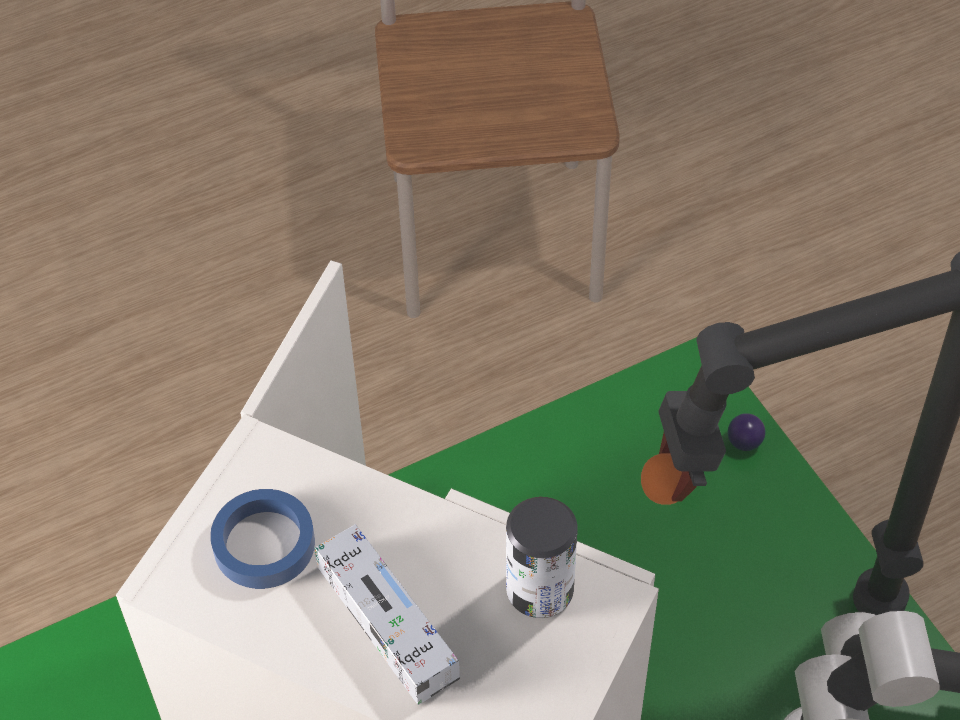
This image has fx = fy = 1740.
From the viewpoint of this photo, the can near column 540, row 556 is 1.6 m away.
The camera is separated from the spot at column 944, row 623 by 3.2 m.
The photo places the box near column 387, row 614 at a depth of 1.6 m.
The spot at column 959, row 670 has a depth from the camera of 2.3 m.
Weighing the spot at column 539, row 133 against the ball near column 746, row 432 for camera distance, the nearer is the ball near column 746, row 432.
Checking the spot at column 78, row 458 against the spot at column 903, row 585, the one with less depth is the spot at column 903, row 585.
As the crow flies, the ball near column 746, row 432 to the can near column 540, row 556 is 1.1 m.
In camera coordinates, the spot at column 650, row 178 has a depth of 3.8 m.
